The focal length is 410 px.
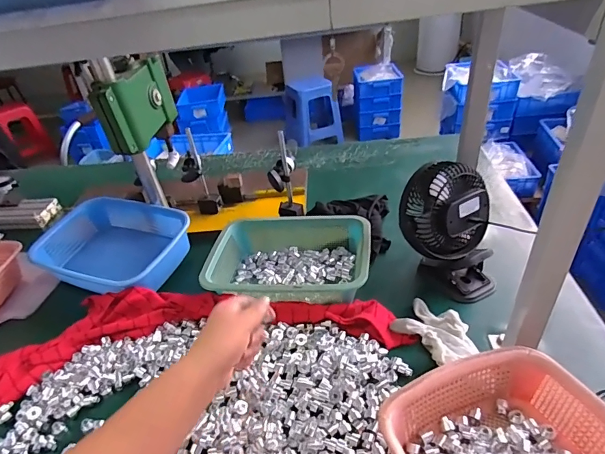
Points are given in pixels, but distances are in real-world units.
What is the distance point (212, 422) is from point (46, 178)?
1092 mm

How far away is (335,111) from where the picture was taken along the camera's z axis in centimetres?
282.8

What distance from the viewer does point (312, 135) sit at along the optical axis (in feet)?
8.83

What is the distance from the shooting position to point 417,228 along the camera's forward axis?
0.62 m

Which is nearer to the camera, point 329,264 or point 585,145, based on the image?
point 585,145

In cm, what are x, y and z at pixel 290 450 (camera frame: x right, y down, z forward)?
(-1.4, 26.3, 46.0)

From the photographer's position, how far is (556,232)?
0.41 meters

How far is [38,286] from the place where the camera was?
79.9 centimetres

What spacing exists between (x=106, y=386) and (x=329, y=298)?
1.150 ft

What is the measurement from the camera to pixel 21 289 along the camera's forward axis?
794 millimetres

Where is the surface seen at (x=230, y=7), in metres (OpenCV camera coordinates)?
(-0.060, -0.179, 0.351)

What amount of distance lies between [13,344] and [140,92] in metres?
0.50

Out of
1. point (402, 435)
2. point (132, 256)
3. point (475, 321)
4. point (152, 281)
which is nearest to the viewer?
point (402, 435)

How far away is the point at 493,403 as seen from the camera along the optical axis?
481 millimetres

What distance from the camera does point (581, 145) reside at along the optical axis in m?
0.37

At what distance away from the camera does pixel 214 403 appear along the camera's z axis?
0.53m

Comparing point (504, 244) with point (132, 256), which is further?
point (132, 256)

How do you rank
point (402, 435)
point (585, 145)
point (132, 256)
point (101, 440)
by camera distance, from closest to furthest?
point (101, 440) < point (585, 145) < point (402, 435) < point (132, 256)

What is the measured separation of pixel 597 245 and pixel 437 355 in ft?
4.41

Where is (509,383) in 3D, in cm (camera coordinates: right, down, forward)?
(25.1, 19.2, 48.7)

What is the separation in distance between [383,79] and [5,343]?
2565 mm

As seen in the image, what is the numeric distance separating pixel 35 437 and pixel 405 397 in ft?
1.55

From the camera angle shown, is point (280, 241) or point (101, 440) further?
point (280, 241)
